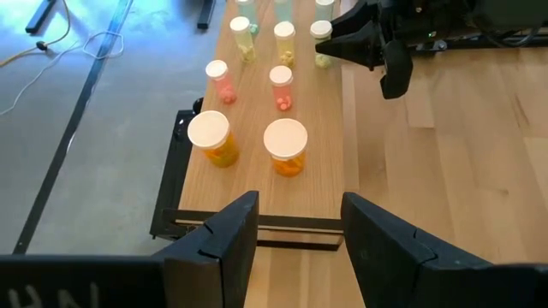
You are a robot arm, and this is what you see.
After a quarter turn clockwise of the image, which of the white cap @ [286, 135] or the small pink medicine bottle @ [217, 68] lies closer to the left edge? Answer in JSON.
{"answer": "the white cap"}
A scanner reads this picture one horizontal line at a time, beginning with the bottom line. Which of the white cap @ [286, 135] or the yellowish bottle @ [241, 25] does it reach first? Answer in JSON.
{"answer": "the white cap"}
